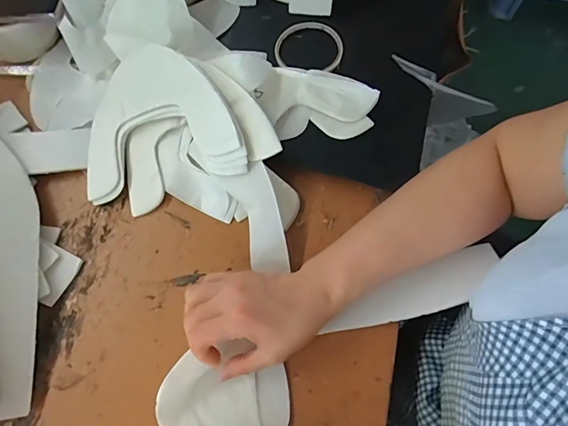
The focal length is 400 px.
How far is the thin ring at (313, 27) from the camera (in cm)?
50.6
